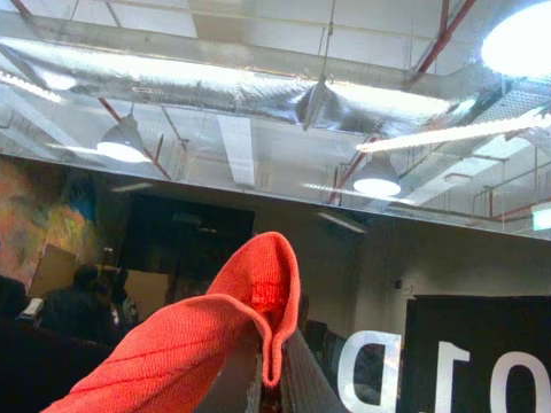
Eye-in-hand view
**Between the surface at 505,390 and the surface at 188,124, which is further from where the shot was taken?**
The surface at 188,124

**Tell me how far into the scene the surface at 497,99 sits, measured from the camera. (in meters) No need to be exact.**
Roughly 2.2 meters

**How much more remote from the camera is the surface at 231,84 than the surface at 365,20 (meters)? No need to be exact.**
Roughly 0.4 meters

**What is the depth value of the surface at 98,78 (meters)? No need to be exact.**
Roughly 2.4 meters

